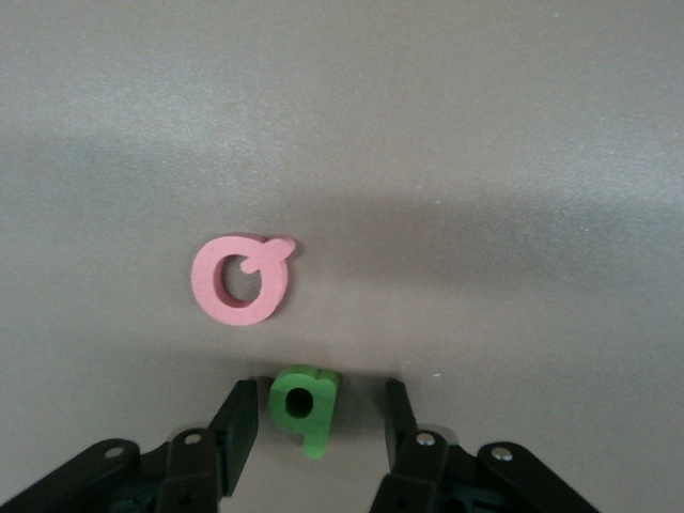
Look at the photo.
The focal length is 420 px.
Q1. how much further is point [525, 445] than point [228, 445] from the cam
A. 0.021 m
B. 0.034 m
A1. B

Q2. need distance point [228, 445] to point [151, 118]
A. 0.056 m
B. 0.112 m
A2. B

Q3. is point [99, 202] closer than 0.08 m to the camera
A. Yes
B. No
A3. B

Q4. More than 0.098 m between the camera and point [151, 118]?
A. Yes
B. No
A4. A

